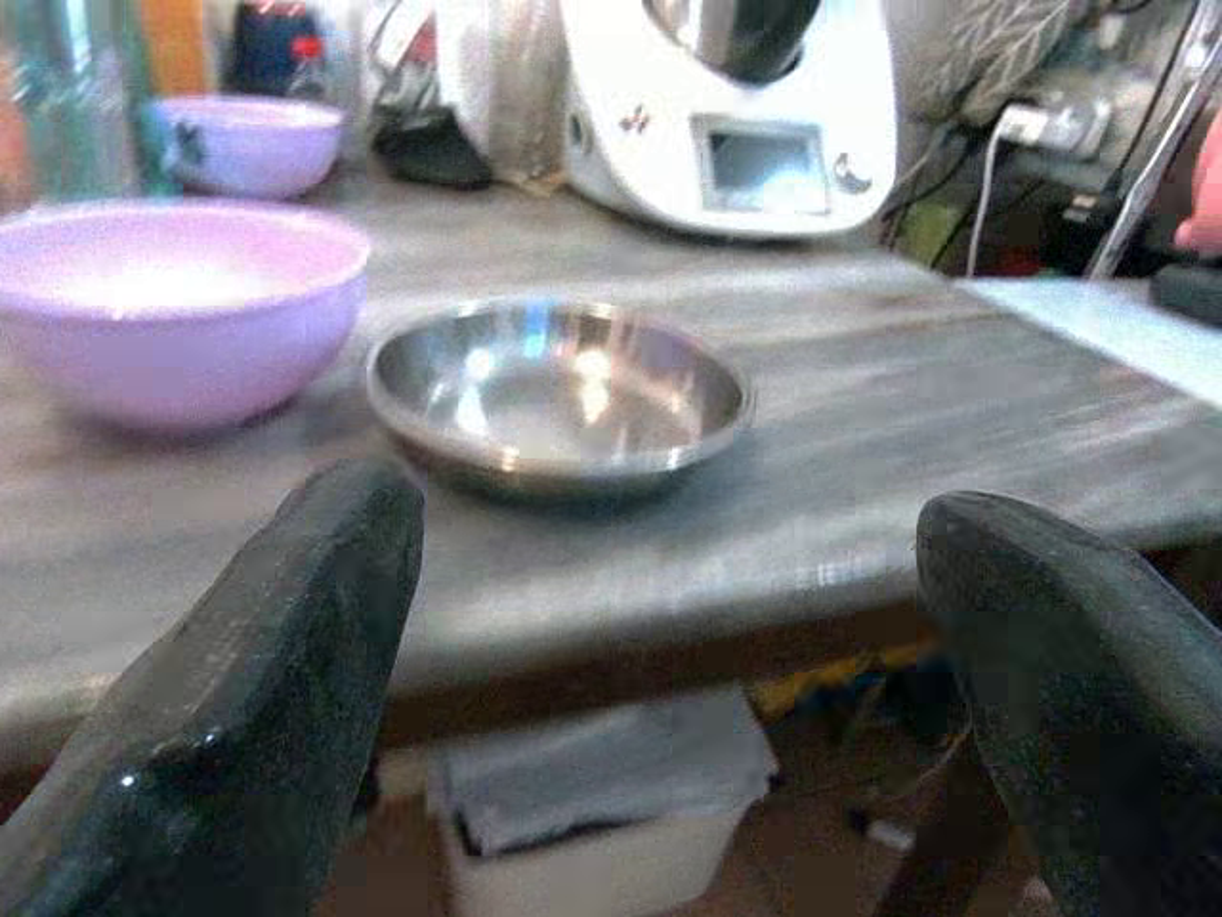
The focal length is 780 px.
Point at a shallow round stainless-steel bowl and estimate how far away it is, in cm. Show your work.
Position in the image: (520, 396)
Opposite edges: (371, 398), (751, 398)
Size in pixels = 751 − 371 = 380 px
Real size ≈ 15.2 cm
Distance = focal length × real size / size in pixels = 780 × 15.2 / 380 = 31.2 cm
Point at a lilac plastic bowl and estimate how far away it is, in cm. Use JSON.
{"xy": [172, 316], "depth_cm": 24.3}
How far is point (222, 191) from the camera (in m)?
0.58
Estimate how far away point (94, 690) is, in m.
0.20
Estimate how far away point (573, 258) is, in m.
0.57
